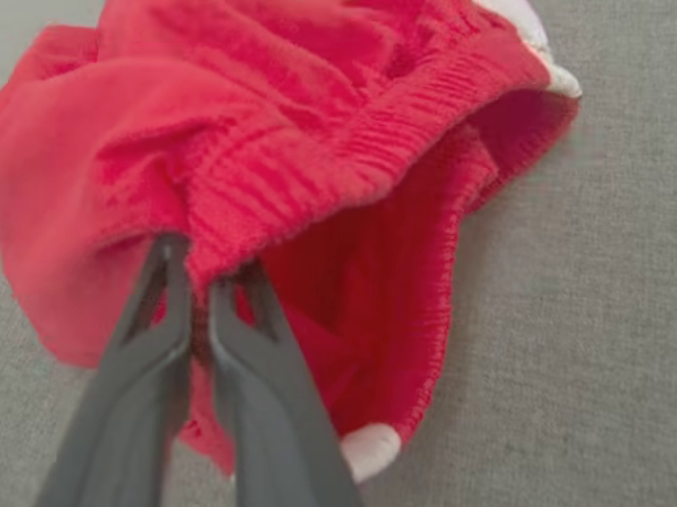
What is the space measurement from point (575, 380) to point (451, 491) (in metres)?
0.041

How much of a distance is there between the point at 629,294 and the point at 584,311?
0.039 ft

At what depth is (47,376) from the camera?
0.214m

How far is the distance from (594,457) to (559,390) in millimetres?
17

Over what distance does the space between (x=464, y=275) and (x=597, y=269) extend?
34 millimetres

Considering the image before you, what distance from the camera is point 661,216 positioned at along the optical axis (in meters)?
0.193

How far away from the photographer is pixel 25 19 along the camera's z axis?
37.7 centimetres

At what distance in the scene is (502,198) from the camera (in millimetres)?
207

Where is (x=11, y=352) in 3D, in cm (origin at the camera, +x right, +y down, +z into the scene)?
(-11.8, 3.7, 22.3)

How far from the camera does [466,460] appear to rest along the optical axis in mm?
172

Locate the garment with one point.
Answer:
(279,114)

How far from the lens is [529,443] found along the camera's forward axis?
0.561 ft

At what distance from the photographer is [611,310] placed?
0.599ft

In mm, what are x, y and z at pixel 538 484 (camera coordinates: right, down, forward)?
(45, 53, 166)

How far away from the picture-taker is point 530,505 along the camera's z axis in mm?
164
